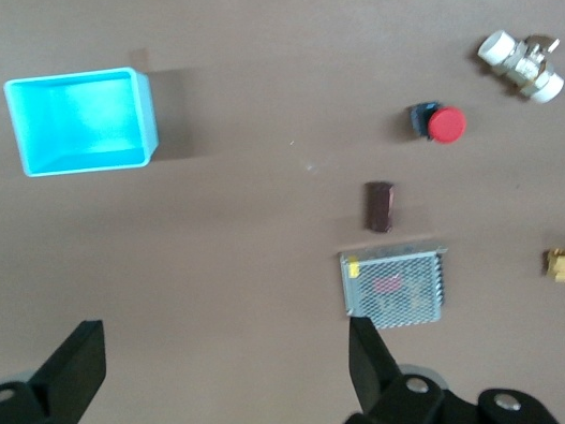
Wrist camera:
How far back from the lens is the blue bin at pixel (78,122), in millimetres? 522 millimetres
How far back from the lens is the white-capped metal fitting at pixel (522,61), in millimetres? 459 millimetres
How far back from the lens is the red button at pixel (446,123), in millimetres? 441 millimetres
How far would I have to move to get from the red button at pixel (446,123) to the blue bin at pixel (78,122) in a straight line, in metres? 0.434 metres
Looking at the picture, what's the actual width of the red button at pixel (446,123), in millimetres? 40 millimetres
